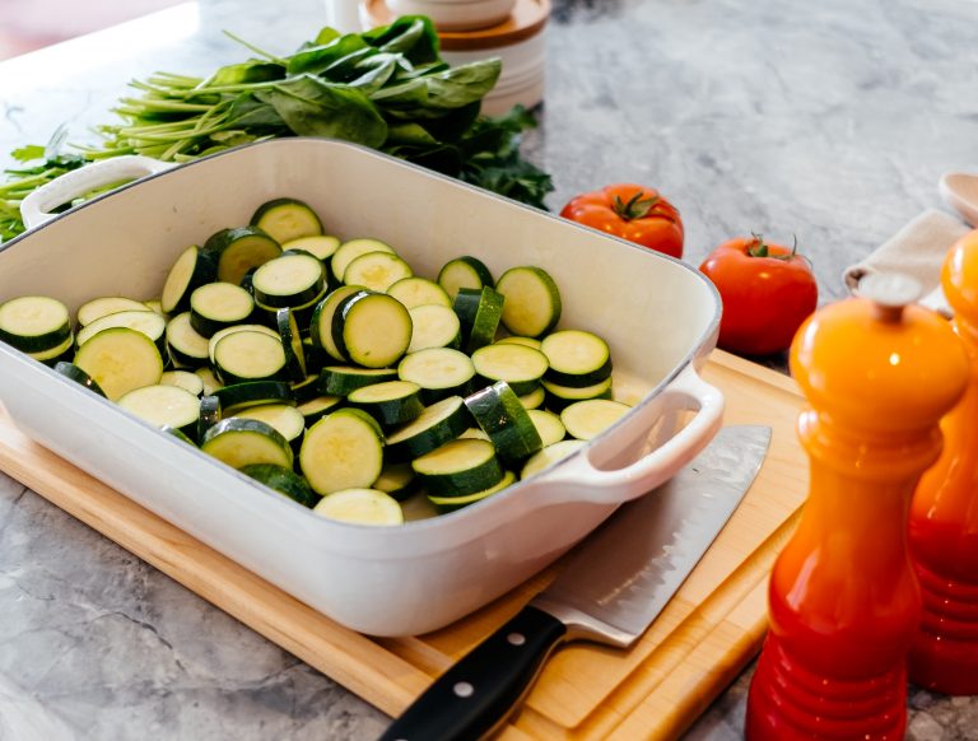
<question>Can u tell how long the sliced zucchini at (x=459, y=467) is
Use mm.</question>
<answer>44</answer>
<question>What's the actual width across the red tomato at (x=760, y=294)? Use mm.</question>
<answer>75</answer>
<question>So how far away from us is the beige cloth napkin in this picture? Use mm.</question>
<answer>1203</answer>
<question>In terms of distance to the camera, which is greater: the baking dish handle at (x=655, y=457) or the red tomato at (x=760, y=294)?</question>
<answer>red tomato</answer>
